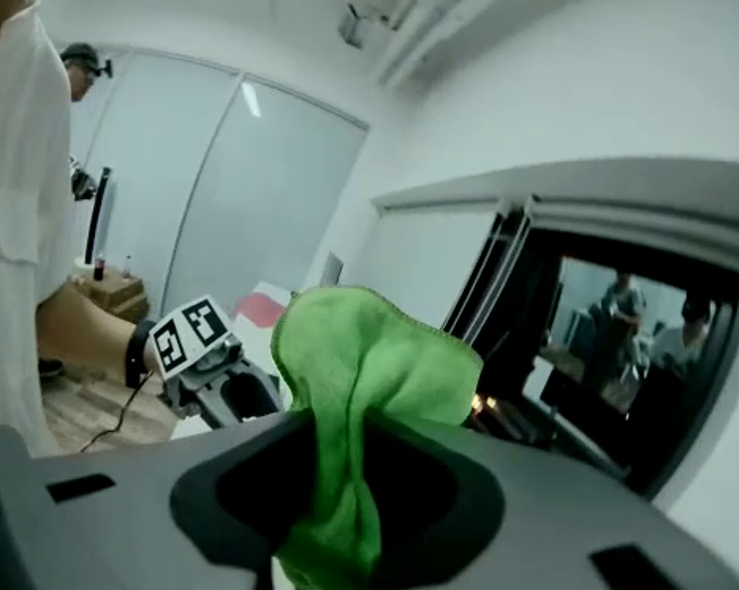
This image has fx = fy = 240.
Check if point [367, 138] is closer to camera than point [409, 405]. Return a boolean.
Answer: False
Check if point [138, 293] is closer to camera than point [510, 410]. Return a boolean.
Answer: False
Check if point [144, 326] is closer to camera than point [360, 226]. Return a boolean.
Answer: True
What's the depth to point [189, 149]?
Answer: It's about 1.42 m away.
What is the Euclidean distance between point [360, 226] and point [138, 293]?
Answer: approx 2.02 m
